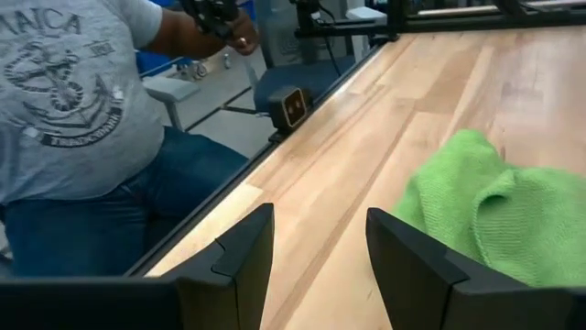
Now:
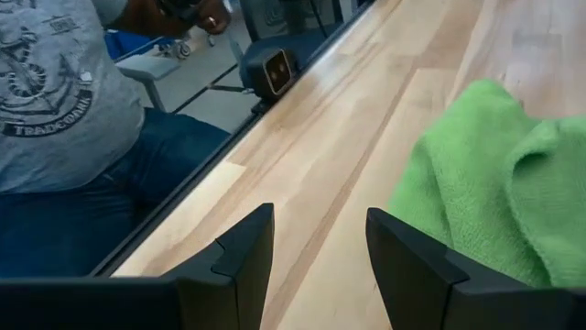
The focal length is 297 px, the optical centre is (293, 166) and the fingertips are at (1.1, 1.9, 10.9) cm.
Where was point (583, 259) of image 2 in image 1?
[531, 279]
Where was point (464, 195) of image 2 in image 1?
[443, 225]
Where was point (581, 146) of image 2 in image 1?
[534, 192]
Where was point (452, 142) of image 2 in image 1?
[437, 181]
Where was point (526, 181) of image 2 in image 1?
[488, 216]
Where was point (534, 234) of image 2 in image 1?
[491, 258]
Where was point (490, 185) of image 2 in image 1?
[464, 218]
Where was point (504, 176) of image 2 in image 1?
[472, 212]
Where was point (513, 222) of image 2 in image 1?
[477, 248]
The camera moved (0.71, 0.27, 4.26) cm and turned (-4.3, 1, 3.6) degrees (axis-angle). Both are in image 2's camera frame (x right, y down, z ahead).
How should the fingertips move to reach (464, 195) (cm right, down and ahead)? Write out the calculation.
Same point in image 1: (443, 225)
Lens distortion: small
With the camera's turn undone = (443, 225) rotated by (4.3, -1, -3.6) degrees = (438, 193)
Shift in x = 438 - 464 = -26 px
Pixels from centre = 438 - 293 = 145 px
Depth = (focal length * move right - pixels from centre * move ahead) / shift = (297 * 0.71 - 145 * 4.26) / (-26) = (210.87 - 617.7) / (-26) = -406.83 / (-26) = 15.6 cm
Right of the camera ~ 9.1 cm
Down from the camera ~ 1.6 cm
Offset = (right, down, depth) - fingertips = (9.1, 1.6, 15.6) - (1.1, 1.9, 10.9) = (8.0, -0.3, 4.7) cm
If I closed now, would that point be between the fingertips? no
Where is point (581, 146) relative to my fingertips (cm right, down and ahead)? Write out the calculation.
Same point in image 1: (534, 192)
Lens distortion: small
With the camera's turn undone = (534, 192) rotated by (4.3, -1, -3.6) degrees = (526, 155)
Shift in x = 526 - 581 = -55 px
Pixels from centre = 526 - 293 = 233 px
Depth = (focal length * move right - pixels from centre * move ahead) / shift = (297 * 0.71 - 233 * 4.26) / (-55) = (210.87 - 992.58) / (-55) = -781.71 / (-55) = 14.2 cm
Right of the camera ~ 14.0 cm
Down from the camera ~ -1.0 cm
Offset = (right, down, depth) - fingertips = (14.0, -1.0, 14.2) - (1.1, 1.9, 10.9) = (12.9, -2.9, 3.3) cm
If I closed now, would that point be between the fingertips? no
